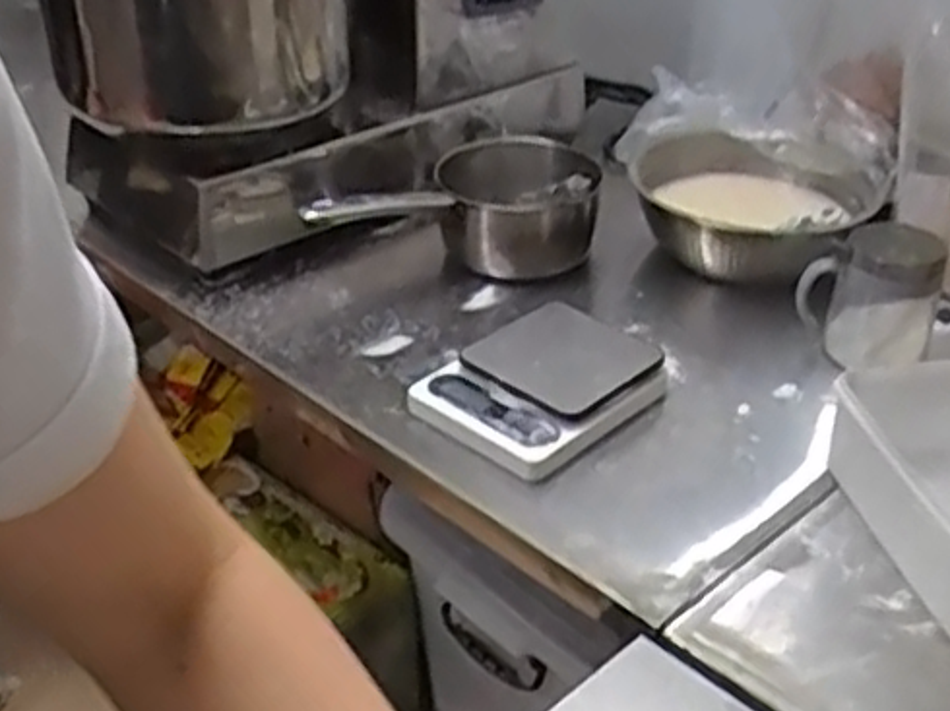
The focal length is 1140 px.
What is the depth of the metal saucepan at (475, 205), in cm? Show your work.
Edge pixels: (316, 200), (560, 275)
Actual size: about 23.4 cm
Apparent size = sqrt((560 - 316)^2 + (275 - 200)^2) = 255 px
Distance = focal length * actual size / apparent size = 1140 * 23.4 / 255 = 104.6 cm
